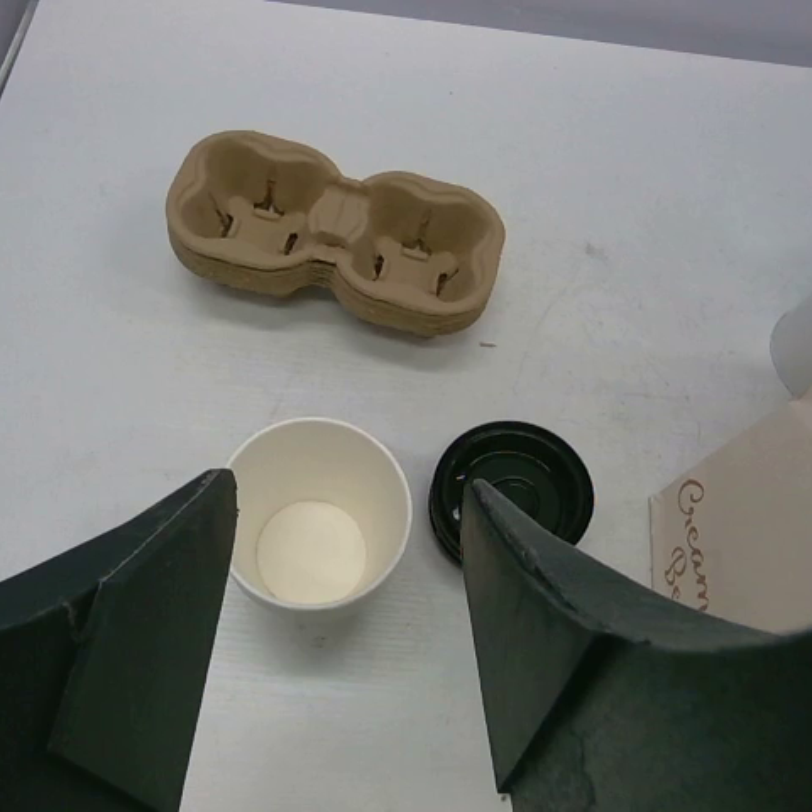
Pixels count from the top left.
The gap from the gripper tips to the brown moulded cup carrier at pixel (340,235) is around 297 mm.
The lidless tan paper cup at pixel (317,533) is positioned to the gripper's left.
The axial distance from the jaws to the lidless tan paper cup at pixel (317,533) is 101 mm.
